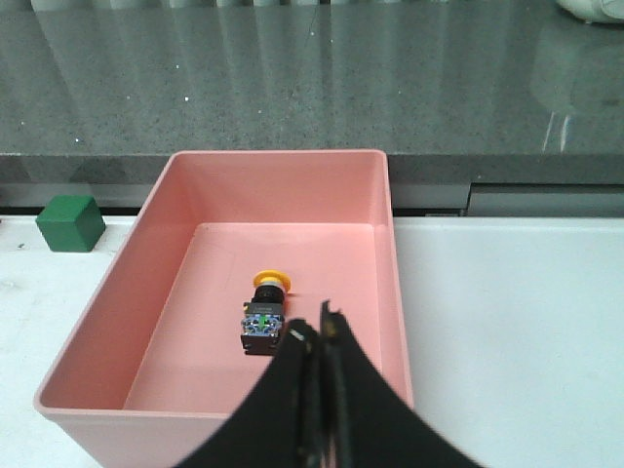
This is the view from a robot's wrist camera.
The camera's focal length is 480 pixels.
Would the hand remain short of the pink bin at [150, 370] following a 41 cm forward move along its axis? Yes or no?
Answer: no
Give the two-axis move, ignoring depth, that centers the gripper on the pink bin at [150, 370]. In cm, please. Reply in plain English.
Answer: 14.8 cm left and 20.8 cm down, roughly.
